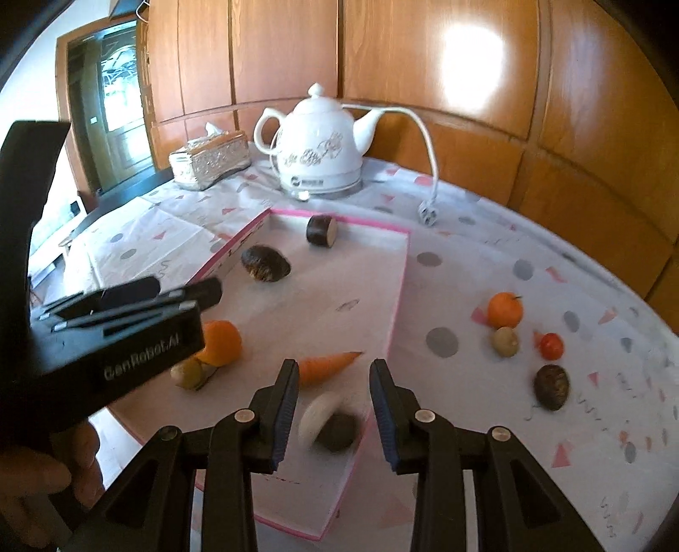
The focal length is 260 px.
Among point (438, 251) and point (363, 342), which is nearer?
point (363, 342)

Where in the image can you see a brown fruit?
(552,387)

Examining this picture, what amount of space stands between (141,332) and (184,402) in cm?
12.7

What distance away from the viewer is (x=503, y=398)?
0.554ft

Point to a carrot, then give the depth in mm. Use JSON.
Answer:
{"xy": [327, 367], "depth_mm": 182}

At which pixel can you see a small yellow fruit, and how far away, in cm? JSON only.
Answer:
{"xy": [506, 342], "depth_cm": 19.0}

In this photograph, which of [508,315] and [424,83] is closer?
[508,315]

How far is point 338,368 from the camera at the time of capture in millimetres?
188

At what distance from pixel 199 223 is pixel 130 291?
259mm

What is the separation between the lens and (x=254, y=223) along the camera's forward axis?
0.299 meters

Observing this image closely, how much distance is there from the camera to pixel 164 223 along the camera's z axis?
376 mm

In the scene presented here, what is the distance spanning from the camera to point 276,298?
24.0 centimetres

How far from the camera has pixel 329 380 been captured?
18.3 centimetres

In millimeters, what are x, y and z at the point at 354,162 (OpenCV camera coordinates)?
(35, -216, 383)

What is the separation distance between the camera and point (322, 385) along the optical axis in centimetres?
18.0

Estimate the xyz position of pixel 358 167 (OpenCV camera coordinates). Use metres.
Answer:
(0.043, -0.217, 0.402)

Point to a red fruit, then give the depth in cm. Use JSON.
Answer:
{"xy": [552, 346], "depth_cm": 18.7}

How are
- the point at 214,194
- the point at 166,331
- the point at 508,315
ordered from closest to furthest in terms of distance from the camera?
the point at 166,331 < the point at 508,315 < the point at 214,194

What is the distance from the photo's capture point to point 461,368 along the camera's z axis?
19.0 centimetres

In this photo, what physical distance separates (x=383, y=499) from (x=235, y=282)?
0.233 meters

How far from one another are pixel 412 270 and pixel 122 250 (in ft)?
1.449
